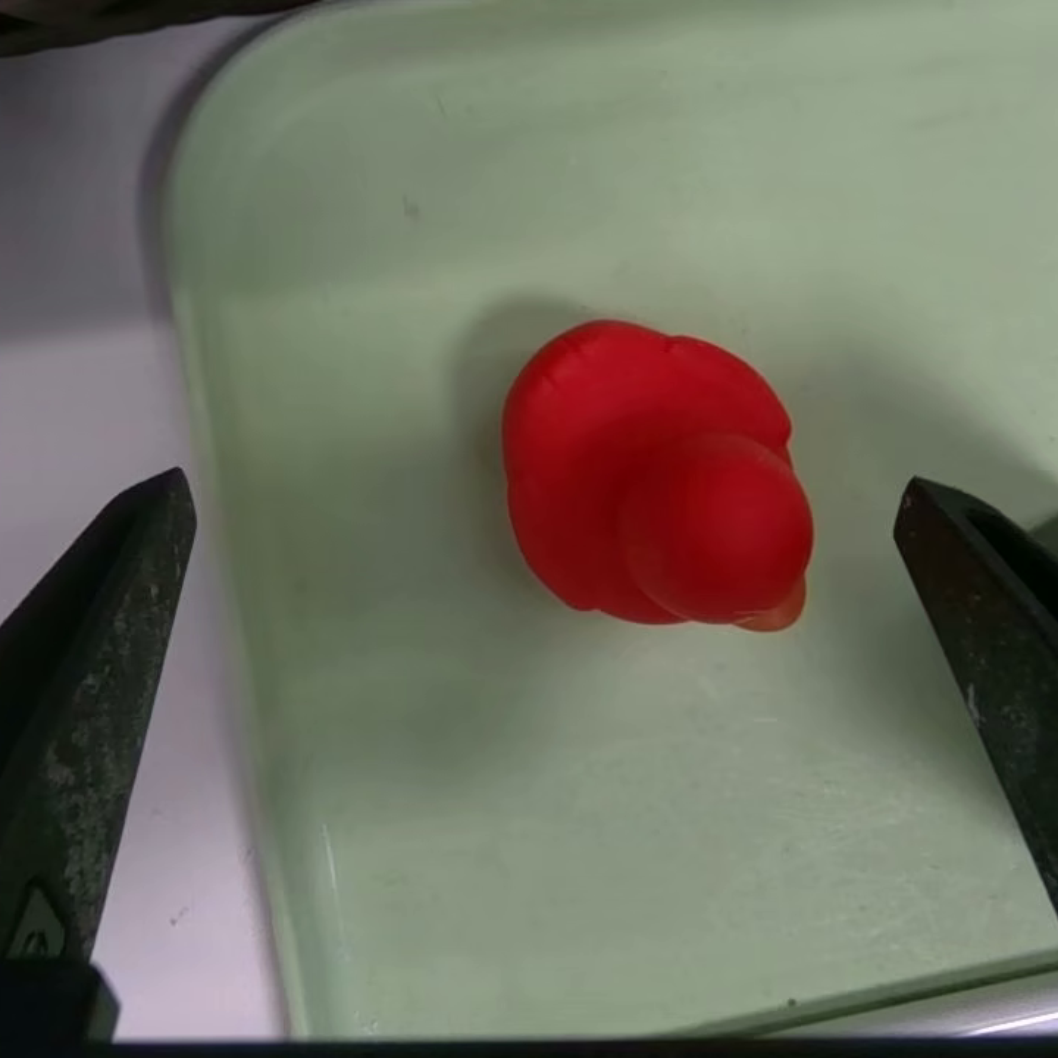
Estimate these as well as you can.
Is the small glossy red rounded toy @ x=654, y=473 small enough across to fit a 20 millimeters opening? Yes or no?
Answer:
No
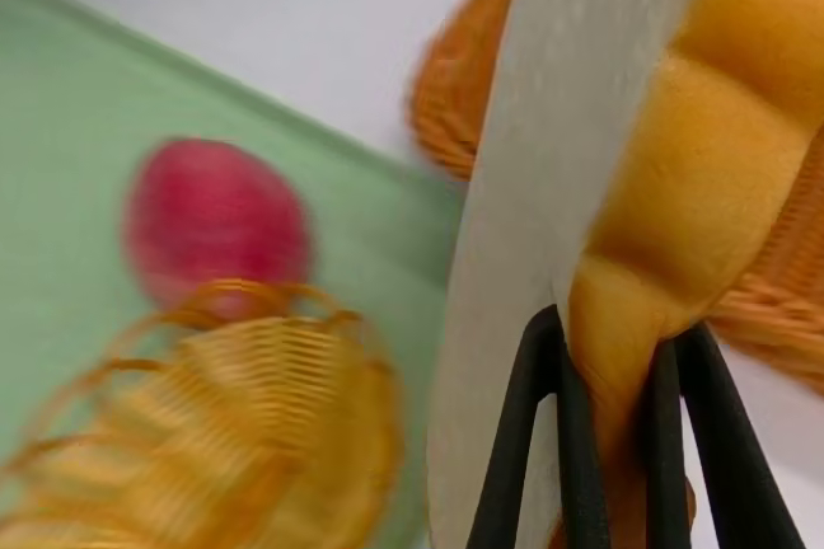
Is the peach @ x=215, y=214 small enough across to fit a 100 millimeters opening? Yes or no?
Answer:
Yes
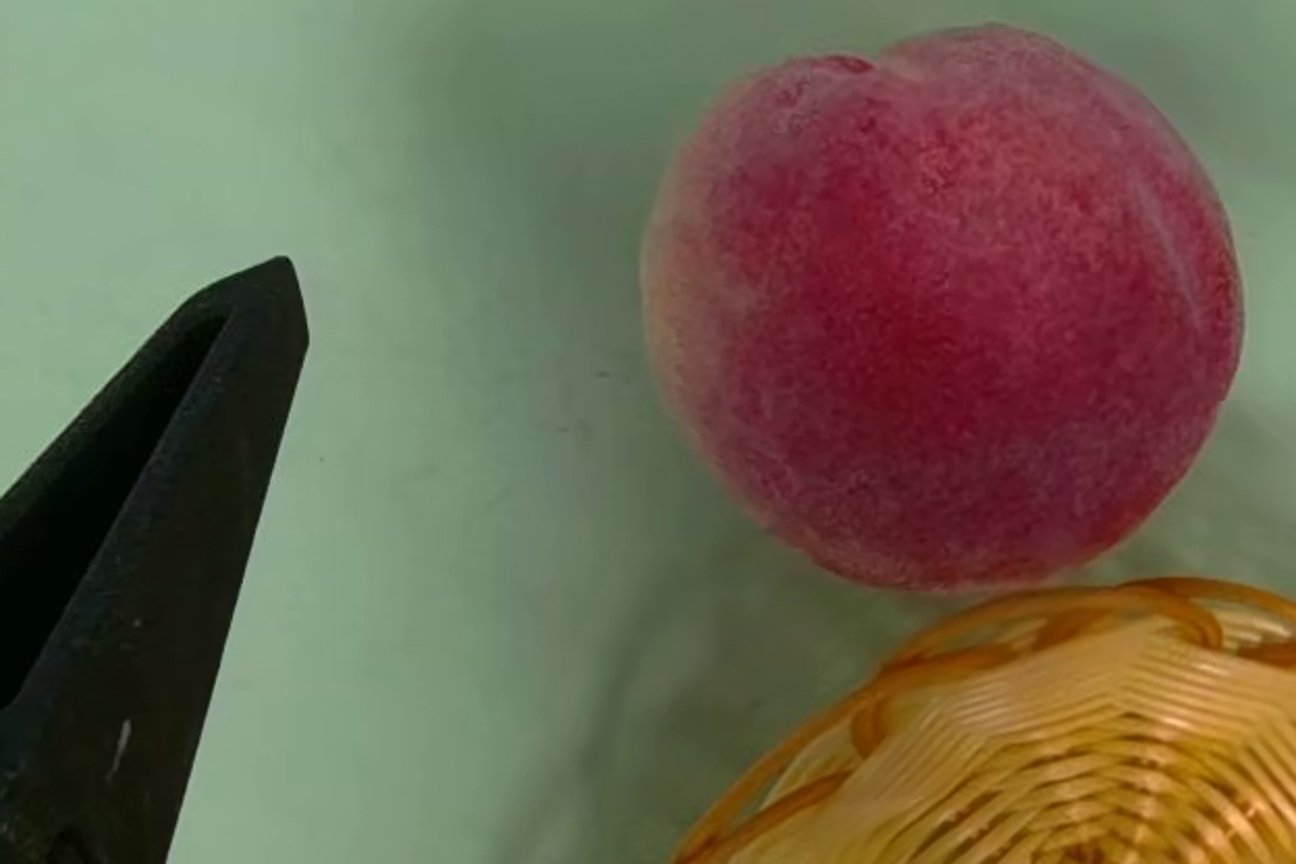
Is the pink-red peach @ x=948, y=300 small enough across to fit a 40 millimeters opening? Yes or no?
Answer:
No
